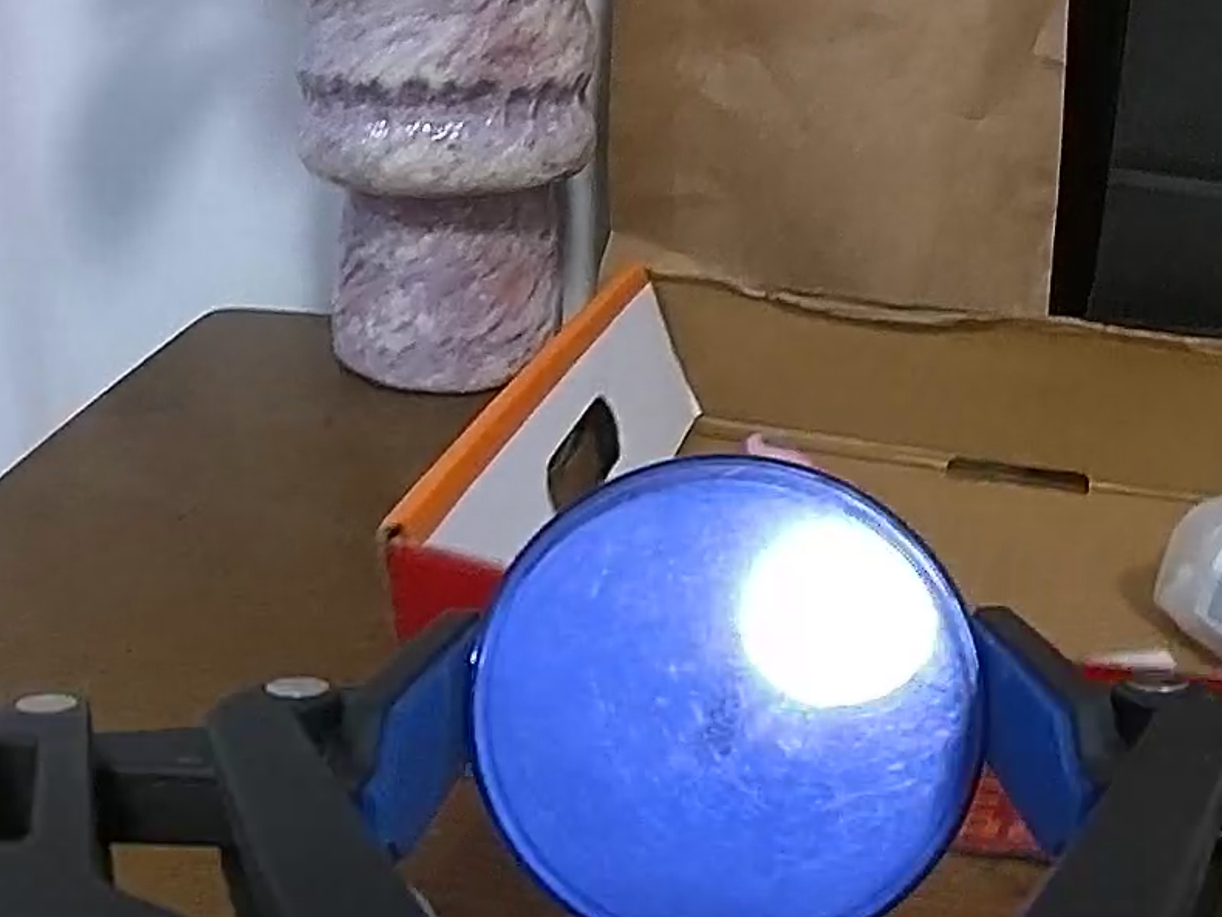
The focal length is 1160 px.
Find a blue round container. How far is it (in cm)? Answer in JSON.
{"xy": [721, 709], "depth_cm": 12.8}
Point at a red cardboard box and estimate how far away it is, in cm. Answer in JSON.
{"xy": [1047, 399], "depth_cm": 43.8}
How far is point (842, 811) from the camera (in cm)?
12.3
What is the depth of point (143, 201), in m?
0.59
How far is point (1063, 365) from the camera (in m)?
0.43
